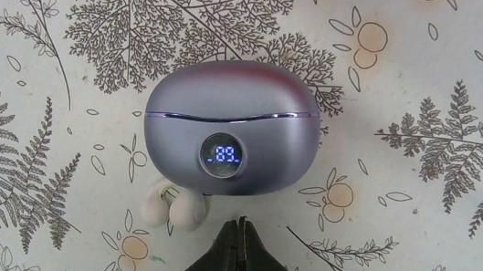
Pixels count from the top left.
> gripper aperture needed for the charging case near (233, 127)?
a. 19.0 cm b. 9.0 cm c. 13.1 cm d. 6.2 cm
d.
